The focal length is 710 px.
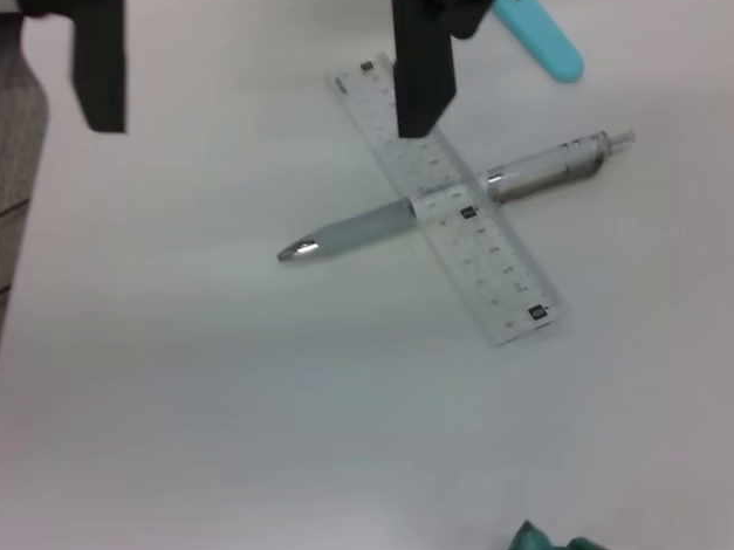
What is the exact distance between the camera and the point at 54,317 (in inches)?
11.06

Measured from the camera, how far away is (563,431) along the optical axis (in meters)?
0.238

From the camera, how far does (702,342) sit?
0.810ft

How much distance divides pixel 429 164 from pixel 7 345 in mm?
179

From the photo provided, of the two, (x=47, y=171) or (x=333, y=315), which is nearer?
(x=333, y=315)

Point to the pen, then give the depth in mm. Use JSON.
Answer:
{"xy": [370, 228], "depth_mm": 275}

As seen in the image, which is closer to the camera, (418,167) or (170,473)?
(170,473)

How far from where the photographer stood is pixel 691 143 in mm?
286

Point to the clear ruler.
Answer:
(453, 199)

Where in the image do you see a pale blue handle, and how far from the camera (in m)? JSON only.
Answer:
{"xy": [541, 35], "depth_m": 0.314}

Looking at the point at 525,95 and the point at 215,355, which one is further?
the point at 525,95

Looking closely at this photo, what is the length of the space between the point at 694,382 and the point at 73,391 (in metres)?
0.221

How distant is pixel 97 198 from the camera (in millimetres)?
306

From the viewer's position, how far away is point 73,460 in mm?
253

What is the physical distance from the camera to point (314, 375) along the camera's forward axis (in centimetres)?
25.7

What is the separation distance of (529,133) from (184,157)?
0.149 m

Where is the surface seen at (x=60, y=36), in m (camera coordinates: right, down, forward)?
(-0.152, -0.118, 0.357)

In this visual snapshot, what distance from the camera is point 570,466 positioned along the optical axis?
0.233 m

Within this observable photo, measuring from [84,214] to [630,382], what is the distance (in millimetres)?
226

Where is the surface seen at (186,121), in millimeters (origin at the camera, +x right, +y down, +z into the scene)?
(-81, -69, 322)
